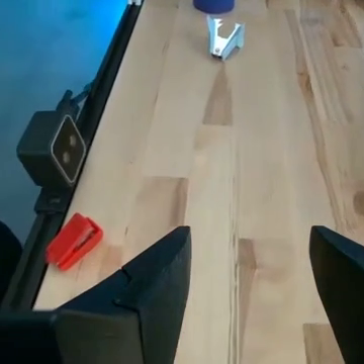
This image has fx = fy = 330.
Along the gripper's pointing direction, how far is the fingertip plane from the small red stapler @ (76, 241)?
Still 10.6 centimetres.

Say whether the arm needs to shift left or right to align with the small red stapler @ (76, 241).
Left, as far as I can tell.

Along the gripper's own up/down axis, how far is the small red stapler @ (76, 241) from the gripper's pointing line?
A correction of 6.5 centimetres down.

